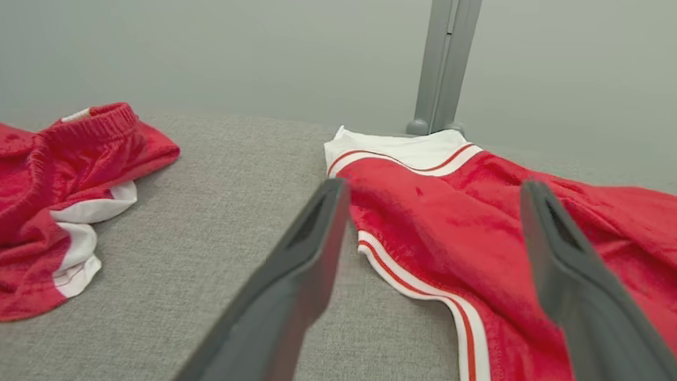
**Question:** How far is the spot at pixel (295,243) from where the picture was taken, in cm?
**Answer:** 8.6 cm

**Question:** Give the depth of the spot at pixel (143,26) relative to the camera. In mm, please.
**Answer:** 713 mm

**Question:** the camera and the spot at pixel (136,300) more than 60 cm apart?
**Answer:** no

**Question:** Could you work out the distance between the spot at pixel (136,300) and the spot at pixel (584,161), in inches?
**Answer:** 16.3 in

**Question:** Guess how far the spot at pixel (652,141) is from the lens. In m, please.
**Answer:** 0.746 m

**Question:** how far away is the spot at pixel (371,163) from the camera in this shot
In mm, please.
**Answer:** 303 mm

